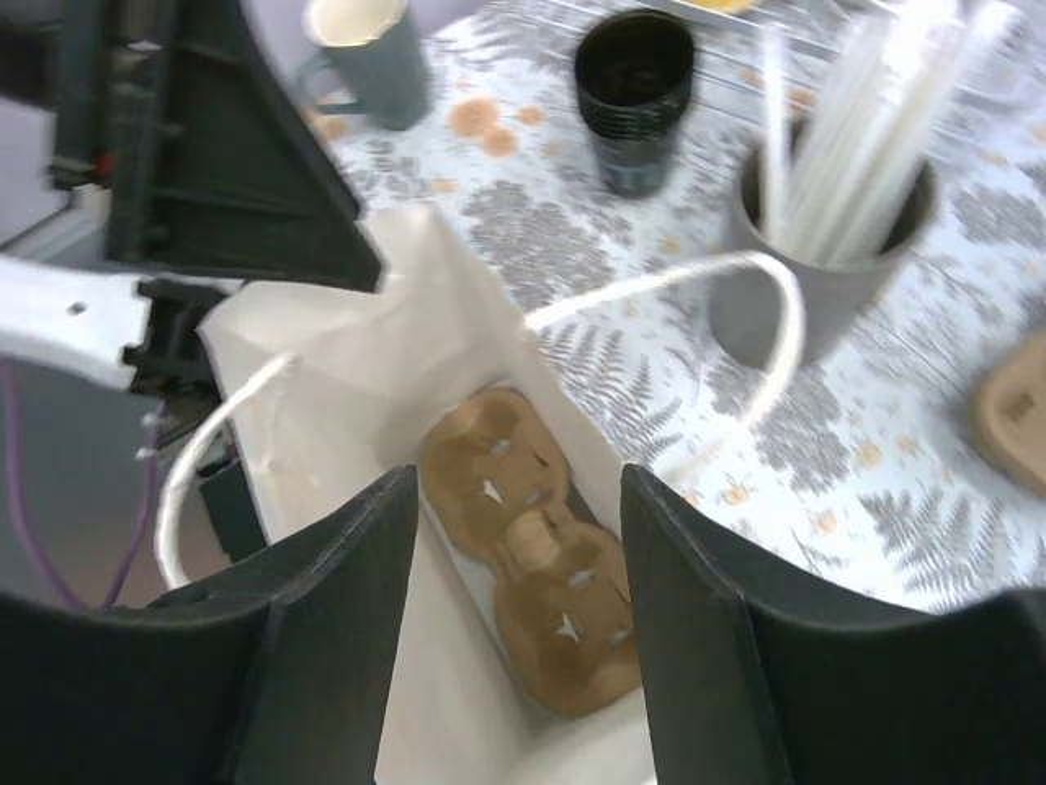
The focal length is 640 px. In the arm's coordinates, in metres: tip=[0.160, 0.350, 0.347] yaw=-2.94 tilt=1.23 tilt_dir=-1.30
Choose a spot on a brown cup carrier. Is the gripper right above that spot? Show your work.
Brown cup carrier: pixel (540, 573)
Where the gripper would land: (601, 584)
Offset right in the picture ≈ -0.039 m
Offset up in the picture ≈ 0.006 m
Picture right, in the arm's axes = (cos(yaw), sin(yaw)) = (cos(-2.94), sin(-2.94)) = (-0.980, -0.200)
Picture up, in the arm's axes = (-sin(yaw), cos(yaw)) = (0.200, -0.980)
Move = offset right × picture right + offset up × picture up = -0.039 × (-0.980, -0.200) + 0.006 × (0.200, -0.980) = (0.039, 0.002) m
Target = tip + move = (0.160, 0.350) + (0.039, 0.002) = (0.199, 0.352) m
Length of the move = √(0.039² + 0.002²) = 0.039 m
Lined up (within 0.02 m)? 0.039 ≥ 0.02, so no
